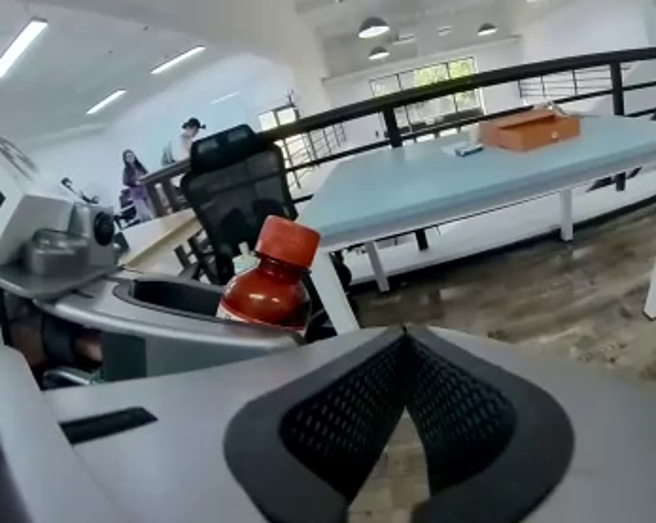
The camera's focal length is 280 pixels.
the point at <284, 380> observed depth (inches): 3.2
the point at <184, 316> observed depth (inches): 4.8
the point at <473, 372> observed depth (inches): 2.9
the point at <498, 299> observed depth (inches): 47.0
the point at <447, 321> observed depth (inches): 48.7
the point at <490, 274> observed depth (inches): 52.8
